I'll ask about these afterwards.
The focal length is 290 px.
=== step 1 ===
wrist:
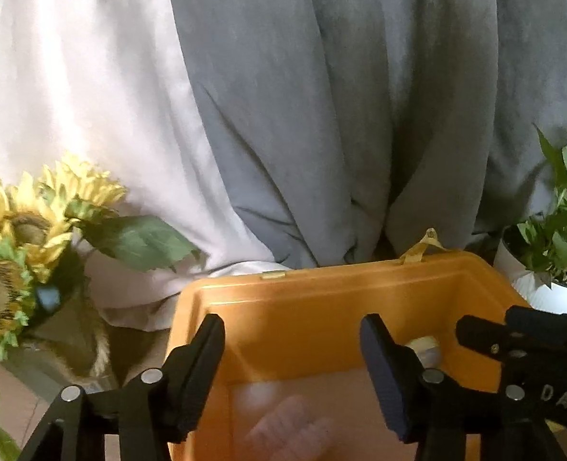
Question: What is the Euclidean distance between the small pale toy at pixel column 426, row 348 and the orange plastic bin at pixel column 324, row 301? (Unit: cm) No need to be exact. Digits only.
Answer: 13

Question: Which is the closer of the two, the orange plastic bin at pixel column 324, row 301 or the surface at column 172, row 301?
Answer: orange plastic bin at pixel column 324, row 301

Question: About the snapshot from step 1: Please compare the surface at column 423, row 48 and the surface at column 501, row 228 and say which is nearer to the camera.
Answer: surface at column 423, row 48

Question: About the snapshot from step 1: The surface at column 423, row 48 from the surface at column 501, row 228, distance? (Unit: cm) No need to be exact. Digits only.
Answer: 29

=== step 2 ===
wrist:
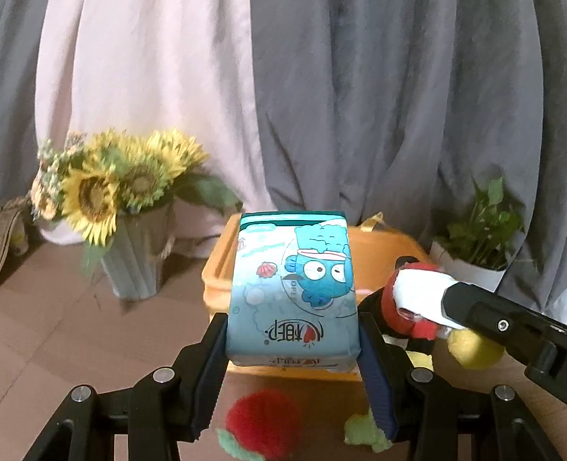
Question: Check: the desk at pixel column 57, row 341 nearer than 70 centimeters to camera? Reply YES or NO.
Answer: YES.

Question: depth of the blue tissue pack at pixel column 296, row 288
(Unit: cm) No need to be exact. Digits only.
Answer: 11

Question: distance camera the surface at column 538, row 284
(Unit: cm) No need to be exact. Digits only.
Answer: 37

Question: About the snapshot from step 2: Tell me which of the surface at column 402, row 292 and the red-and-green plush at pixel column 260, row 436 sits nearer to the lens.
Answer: surface at column 402, row 292

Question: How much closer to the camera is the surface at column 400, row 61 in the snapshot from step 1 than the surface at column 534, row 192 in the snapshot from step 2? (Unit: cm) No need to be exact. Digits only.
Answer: 9

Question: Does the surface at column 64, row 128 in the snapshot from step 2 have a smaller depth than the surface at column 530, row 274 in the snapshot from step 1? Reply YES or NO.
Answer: NO.

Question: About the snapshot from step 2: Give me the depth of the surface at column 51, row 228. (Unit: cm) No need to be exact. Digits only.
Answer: 54

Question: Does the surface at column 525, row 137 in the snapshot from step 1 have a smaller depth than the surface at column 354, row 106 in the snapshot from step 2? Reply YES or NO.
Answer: YES.

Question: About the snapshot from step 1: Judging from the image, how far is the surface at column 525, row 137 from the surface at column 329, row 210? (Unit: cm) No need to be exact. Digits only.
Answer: 28

